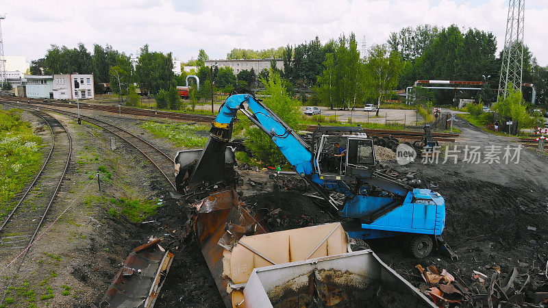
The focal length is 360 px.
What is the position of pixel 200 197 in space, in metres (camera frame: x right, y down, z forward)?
(-2.05, 1.21, 9.96)

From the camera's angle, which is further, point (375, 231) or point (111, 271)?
point (375, 231)

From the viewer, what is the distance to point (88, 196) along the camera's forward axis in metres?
12.0

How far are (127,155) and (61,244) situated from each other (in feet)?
39.4

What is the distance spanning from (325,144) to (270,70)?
12.4 m

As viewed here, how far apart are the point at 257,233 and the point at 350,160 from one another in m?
2.98

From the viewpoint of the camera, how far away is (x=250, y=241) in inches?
257

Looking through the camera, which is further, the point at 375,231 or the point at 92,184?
the point at 92,184

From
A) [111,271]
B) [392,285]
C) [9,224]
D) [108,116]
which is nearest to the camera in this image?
[392,285]

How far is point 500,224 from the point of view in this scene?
39.7ft

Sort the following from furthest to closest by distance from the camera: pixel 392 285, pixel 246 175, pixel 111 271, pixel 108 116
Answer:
pixel 108 116 > pixel 246 175 > pixel 111 271 > pixel 392 285

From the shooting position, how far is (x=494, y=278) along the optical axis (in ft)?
25.6

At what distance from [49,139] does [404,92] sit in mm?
72112

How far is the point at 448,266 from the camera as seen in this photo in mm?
9242

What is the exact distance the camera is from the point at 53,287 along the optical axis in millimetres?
6711

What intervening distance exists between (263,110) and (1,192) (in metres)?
9.46

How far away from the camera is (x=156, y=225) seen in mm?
11148

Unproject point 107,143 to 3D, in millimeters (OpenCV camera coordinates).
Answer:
(-10433, -667, 22453)

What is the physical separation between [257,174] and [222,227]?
7917 mm

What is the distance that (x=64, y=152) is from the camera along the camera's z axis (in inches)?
715

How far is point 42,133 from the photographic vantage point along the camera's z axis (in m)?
23.7

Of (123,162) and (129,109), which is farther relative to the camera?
(129,109)

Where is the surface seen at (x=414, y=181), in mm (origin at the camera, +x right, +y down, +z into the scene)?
(3661, 707, 9344)
